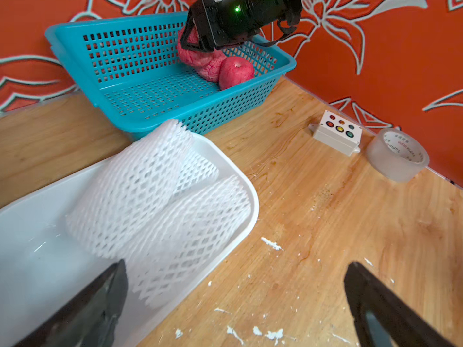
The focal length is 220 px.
Would the tape roll near 398,157 get closer to the centre if the camera's view shifted left?
=> no
If the robot turned its wrist camera as little as possible so that the white tray near 23,267 just slipped out of view, would it turn right or left?
=> right
